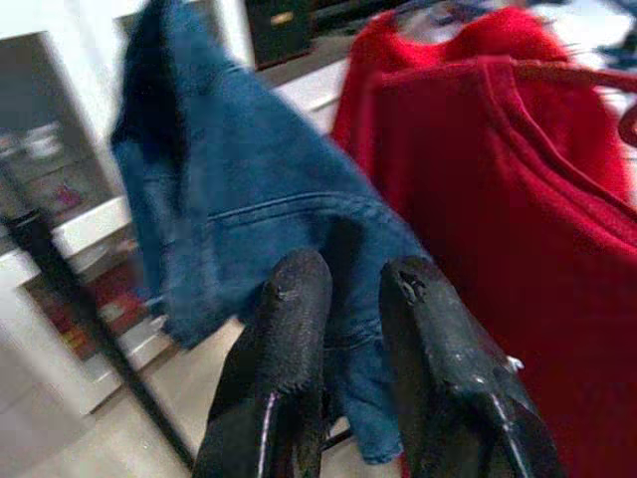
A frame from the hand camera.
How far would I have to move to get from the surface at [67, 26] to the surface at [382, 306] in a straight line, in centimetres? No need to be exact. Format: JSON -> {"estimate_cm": 83}
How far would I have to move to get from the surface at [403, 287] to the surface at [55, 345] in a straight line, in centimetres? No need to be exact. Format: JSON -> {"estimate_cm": 96}
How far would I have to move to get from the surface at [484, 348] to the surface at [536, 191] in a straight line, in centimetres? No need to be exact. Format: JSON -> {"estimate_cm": 21}
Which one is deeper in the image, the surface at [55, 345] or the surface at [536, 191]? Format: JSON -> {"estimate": "surface at [55, 345]"}
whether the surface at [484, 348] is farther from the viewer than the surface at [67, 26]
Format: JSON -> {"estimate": false}
